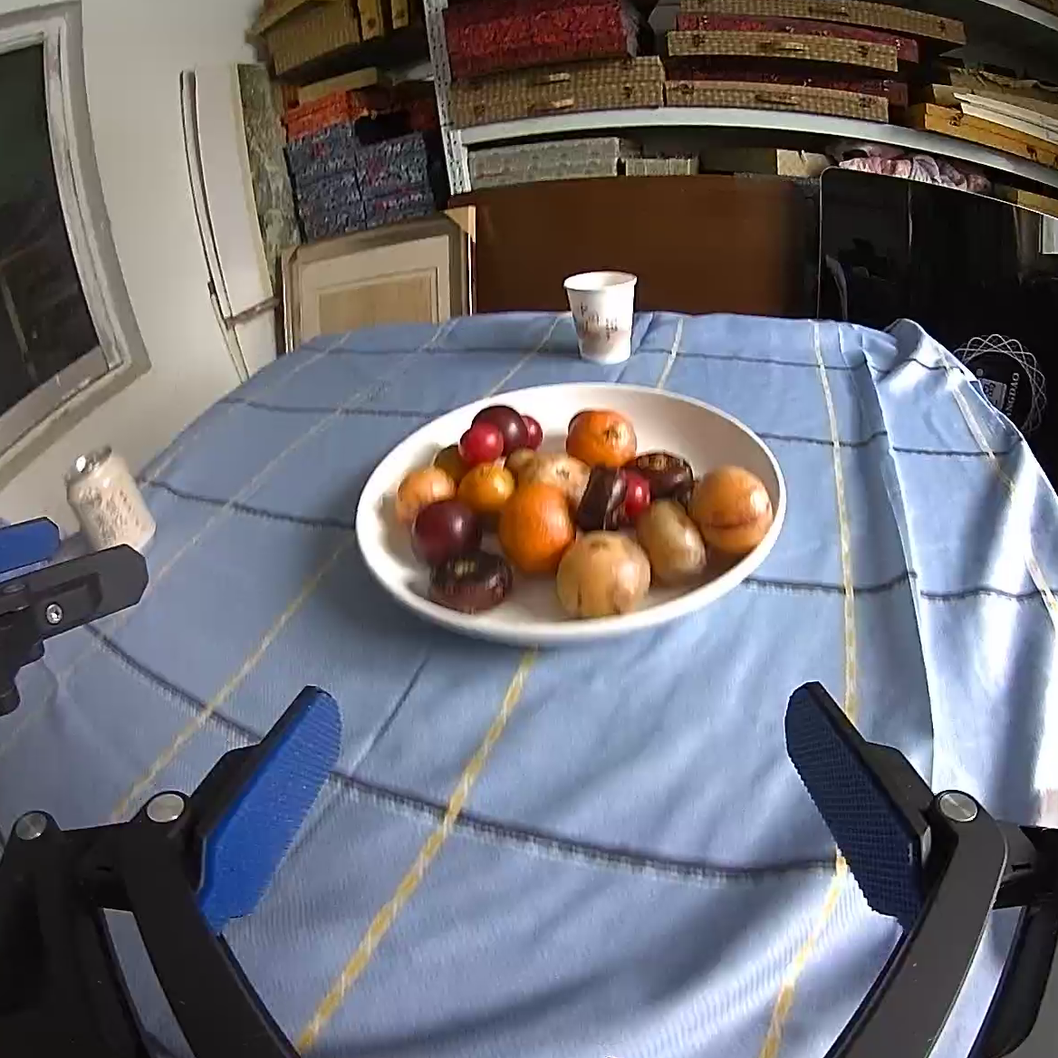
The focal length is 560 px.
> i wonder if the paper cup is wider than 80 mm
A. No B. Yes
A.
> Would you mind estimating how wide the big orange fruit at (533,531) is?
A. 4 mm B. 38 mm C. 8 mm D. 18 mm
B.
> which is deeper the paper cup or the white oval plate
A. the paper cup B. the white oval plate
A.
